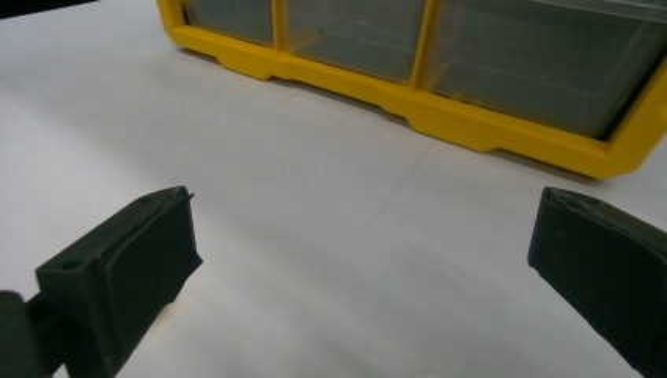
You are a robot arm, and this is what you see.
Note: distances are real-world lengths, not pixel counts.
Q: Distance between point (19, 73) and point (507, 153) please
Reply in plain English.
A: The vector from point (19, 73) to point (507, 153) has a length of 39.7 cm.
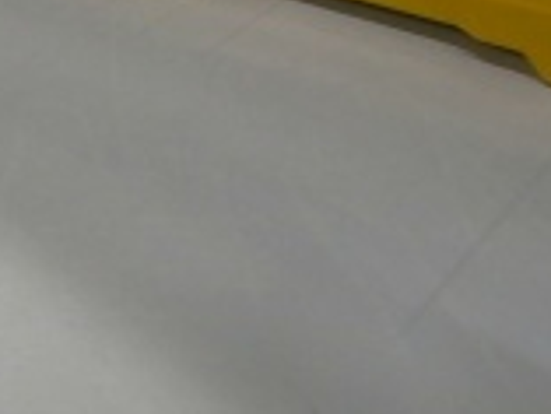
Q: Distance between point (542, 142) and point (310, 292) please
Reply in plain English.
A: The vector from point (542, 142) to point (310, 292) has a length of 8.5 cm.
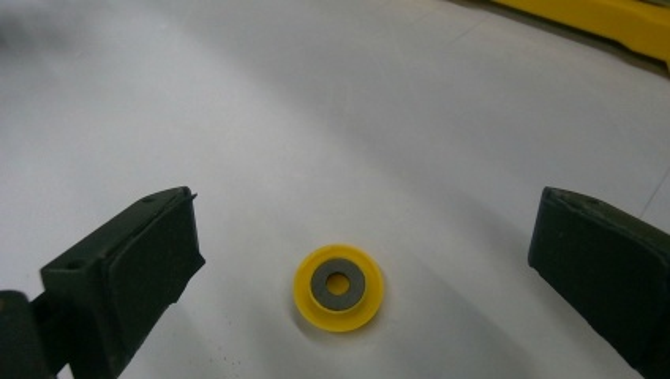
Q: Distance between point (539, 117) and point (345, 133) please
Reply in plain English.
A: The vector from point (539, 117) to point (345, 133) has a length of 9.3 cm.
